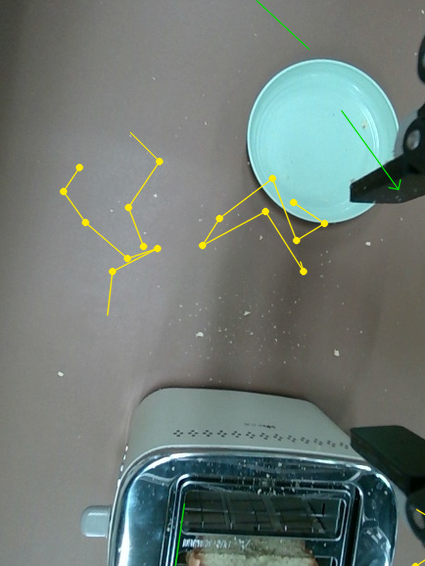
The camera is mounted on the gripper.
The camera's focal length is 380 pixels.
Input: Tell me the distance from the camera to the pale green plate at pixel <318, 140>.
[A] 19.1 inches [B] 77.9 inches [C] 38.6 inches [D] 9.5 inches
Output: A
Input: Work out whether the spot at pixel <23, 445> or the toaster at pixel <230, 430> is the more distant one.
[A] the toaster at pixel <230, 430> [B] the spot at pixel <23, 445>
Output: B
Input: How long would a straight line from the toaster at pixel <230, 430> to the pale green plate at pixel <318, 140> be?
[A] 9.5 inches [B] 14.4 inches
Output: B
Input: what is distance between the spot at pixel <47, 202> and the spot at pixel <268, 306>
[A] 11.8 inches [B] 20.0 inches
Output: A
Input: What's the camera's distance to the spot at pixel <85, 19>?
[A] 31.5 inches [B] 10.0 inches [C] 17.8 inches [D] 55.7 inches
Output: C
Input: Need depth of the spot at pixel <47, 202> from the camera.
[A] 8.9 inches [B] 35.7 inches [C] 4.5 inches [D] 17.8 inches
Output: D
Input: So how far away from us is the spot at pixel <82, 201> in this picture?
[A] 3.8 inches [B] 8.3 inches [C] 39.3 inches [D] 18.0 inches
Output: D
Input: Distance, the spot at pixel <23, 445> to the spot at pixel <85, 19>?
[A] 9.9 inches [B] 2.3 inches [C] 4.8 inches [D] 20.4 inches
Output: D
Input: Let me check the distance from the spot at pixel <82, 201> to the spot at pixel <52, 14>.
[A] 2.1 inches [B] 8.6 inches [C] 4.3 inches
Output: B
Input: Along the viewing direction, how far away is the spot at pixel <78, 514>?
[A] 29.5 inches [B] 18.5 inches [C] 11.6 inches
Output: B
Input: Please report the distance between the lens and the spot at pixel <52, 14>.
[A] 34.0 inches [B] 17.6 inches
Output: B
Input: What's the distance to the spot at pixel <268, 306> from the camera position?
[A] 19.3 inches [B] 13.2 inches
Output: A
